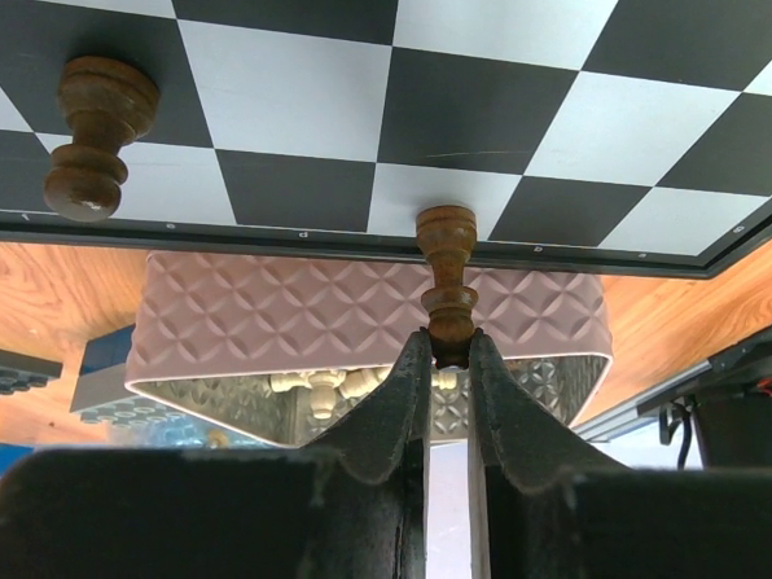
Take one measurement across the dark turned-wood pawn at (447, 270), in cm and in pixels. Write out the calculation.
Physical size ≈ 4.2 cm
Edge pixels: (445, 205), (450, 364)
Apparent size = √((450 - 445)² + (364 - 205)²) = 159 px
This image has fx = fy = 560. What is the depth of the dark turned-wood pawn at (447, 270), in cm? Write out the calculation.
Distance from the camera = focal length · physical size / apparent size = 560 · 4.2 / 159 = 14.8 cm
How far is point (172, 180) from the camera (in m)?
0.133
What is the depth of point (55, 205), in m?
0.094
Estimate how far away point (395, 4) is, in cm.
9.0
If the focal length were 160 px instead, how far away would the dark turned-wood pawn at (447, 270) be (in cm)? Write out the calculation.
Distance from the camera = focal length · physical size / apparent size = 160 · 4.2 / 159 = 4.2 cm
